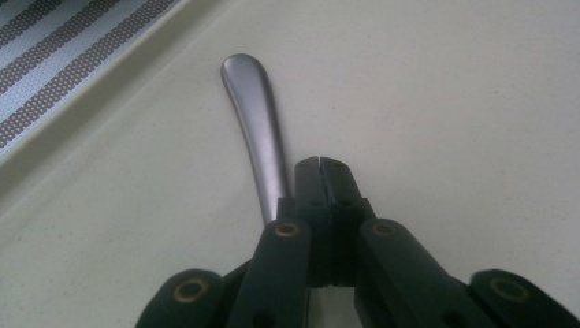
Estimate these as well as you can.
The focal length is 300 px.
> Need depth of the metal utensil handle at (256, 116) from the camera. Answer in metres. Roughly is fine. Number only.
0.12
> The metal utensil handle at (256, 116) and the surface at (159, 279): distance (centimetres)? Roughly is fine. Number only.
7
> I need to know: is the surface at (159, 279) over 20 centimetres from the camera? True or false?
False.
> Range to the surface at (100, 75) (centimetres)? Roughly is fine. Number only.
12
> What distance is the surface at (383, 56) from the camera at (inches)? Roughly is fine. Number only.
5
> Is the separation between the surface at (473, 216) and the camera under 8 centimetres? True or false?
False.
